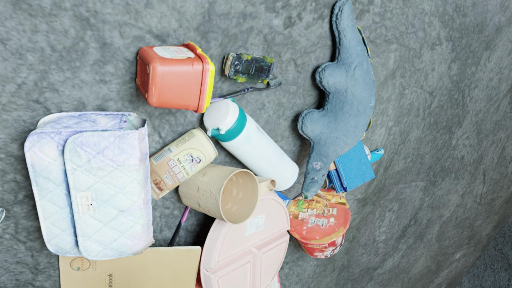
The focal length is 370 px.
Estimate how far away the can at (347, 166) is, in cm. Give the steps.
Edges: (327, 186), (370, 163)
True span across the view ≈ 10.7 cm
Span in the image = sqrt((370 - 327)^2 + (186 - 163)^2) = 49 px
Distance from the camera = focal length * true span / span in the image = 370 * 10.7 / 49 = 80.8 cm
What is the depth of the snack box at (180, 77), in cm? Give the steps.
Edges: (135, 76), (214, 76)
True span across the view ≈ 10.0 cm
Span in the image = 214 - 135 = 79 px
Distance from the camera = focal length * true span / span in the image = 370 * 10.0 / 79 = 46.8 cm
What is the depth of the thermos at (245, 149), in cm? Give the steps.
Edges: (209, 105), (290, 186)
True span across the view ≈ 19.5 cm
Span in the image = sqrt((290 - 209)^2 + (186 - 105)^2) = 115 px
Distance from the camera = focal length * true span / span in the image = 370 * 19.5 / 115 = 62.7 cm
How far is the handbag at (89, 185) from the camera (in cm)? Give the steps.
Edges: (90, 111), (90, 259)
True span across the view ≈ 18.8 cm
Span in the image = 259 - 111 = 148 px
Distance from the camera = focal length * true span / span in the image = 370 * 18.8 / 148 = 47.0 cm
